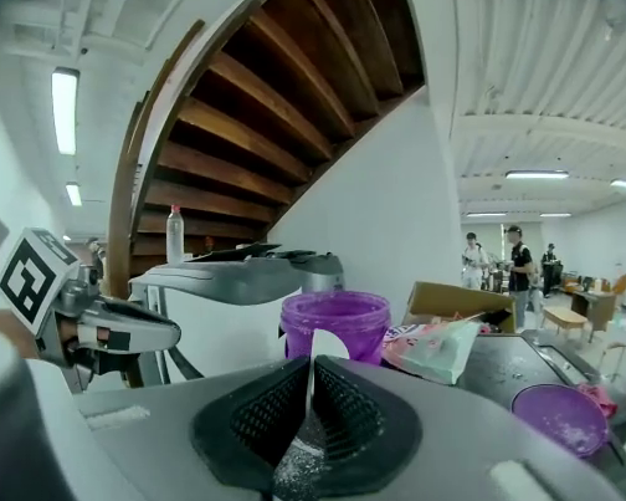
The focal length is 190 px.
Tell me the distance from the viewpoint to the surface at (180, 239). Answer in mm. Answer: It's 644 mm away.
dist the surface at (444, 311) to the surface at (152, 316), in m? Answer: Roughly 1.123 m in a straight line.
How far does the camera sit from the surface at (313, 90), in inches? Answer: I'd estimate 37.4 in.
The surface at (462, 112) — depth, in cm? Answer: Its depth is about 139.3 cm.
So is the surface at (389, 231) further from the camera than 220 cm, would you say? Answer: no
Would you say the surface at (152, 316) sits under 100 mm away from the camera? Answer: no
